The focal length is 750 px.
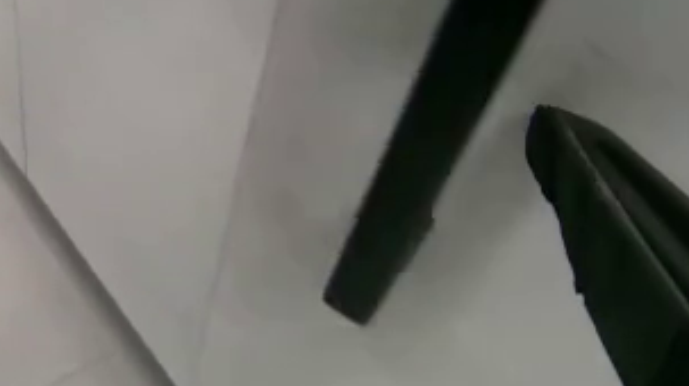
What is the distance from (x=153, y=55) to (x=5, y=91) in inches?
12.38

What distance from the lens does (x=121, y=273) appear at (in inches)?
24.85

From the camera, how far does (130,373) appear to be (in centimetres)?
73.0

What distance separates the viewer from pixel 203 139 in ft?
1.472

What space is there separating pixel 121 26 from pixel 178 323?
0.806 feet

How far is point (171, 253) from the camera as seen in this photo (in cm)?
54.3

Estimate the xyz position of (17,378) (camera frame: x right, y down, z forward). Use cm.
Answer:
(-31.9, 18.3, 69.1)

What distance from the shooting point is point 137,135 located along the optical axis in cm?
50.8

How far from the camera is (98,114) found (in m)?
0.542

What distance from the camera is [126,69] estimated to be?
1.580ft

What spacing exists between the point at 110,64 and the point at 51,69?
114 millimetres

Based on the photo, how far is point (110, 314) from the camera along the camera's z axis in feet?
2.514

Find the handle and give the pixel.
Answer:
[467,64]

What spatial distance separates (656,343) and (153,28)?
0.389m

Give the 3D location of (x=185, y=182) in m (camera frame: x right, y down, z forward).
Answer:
(-0.106, -0.007, 0.486)
